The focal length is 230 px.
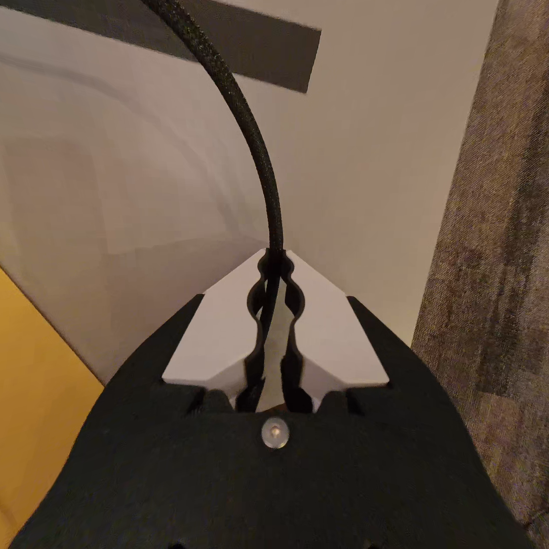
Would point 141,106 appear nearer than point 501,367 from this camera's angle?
Yes

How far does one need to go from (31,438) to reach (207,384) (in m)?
0.164

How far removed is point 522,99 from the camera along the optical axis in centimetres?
86.3

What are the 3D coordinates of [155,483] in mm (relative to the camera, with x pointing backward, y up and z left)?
(-42, -38, 22)

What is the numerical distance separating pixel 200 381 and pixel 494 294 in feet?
3.773

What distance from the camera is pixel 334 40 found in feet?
0.549

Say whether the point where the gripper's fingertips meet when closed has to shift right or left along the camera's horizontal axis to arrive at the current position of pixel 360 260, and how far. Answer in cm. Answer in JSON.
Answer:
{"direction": "right", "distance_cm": 6.2}

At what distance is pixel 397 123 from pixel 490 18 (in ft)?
0.333

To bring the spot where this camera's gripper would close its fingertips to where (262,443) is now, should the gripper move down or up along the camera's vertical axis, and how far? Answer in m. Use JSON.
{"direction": "down", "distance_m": 0.050}

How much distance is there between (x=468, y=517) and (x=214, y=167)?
190 millimetres

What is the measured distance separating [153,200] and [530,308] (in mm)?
1255

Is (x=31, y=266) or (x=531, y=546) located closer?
(x=531, y=546)

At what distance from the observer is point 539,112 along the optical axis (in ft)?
2.831

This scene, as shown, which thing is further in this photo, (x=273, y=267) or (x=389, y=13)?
(x=389, y=13)

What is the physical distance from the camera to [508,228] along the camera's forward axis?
2.812ft

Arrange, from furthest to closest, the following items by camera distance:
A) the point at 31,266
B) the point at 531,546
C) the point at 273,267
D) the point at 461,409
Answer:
1. the point at 461,409
2. the point at 31,266
3. the point at 273,267
4. the point at 531,546

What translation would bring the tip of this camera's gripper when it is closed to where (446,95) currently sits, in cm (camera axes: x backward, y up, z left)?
(-1.4, 11.5, -12.4)

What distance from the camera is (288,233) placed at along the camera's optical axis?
0.166 meters

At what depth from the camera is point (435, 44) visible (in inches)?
6.57

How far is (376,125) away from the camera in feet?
0.547

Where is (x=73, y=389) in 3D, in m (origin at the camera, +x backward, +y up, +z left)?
(-0.156, -0.078, 0.136)

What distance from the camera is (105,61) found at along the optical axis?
0.548ft

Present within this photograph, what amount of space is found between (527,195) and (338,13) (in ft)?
3.728

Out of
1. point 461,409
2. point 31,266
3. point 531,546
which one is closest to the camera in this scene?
point 531,546

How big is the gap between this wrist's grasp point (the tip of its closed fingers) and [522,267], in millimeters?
1158

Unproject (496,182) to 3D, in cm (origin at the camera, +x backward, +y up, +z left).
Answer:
(-86.0, 34.3, -83.0)

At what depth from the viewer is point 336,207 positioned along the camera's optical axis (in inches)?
6.54
